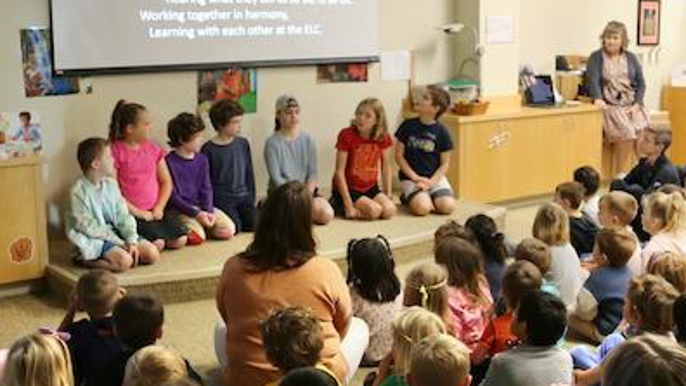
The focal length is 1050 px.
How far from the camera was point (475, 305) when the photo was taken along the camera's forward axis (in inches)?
159

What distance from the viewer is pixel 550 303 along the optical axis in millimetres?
3096

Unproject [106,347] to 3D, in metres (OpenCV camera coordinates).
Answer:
(-0.77, 0.51, 3.51)

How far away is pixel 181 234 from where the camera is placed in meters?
6.15

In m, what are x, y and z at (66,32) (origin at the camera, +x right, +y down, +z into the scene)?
(-1.63, -0.96, 6.34)

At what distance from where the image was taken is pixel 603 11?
941 centimetres

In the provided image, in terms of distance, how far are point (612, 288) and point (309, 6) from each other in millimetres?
3667

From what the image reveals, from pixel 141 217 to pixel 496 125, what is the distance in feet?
10.1

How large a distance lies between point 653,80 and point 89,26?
230 inches

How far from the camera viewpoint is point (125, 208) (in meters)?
5.89

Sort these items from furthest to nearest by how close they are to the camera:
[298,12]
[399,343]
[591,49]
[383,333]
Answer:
[591,49], [298,12], [383,333], [399,343]

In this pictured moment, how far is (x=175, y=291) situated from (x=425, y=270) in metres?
2.27

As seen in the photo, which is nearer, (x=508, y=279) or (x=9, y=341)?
(x=508, y=279)

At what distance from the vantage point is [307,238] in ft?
11.6

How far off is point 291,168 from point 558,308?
3.85 m

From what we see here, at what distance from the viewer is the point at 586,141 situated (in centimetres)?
854

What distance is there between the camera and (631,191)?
6.57 m

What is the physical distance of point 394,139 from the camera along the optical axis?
7724mm

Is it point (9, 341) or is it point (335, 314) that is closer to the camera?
point (335, 314)

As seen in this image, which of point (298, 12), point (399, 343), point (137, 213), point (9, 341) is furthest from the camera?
point (298, 12)

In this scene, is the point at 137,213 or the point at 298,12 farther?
the point at 298,12

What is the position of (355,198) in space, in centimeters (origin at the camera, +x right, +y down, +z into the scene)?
(9, 3, 703)

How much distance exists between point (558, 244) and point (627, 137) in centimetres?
452
